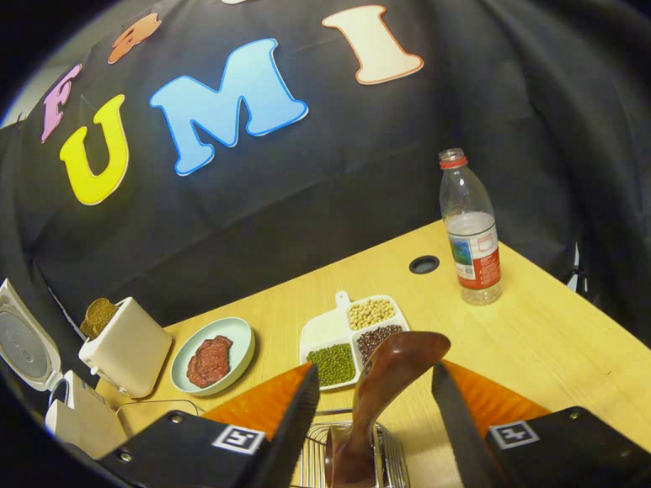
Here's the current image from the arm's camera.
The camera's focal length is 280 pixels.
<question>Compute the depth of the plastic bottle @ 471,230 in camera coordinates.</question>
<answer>10.3 inches</answer>
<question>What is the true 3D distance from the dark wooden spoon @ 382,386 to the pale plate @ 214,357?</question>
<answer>16.5 inches</answer>
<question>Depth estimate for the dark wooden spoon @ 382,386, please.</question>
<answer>4.0 inches</answer>
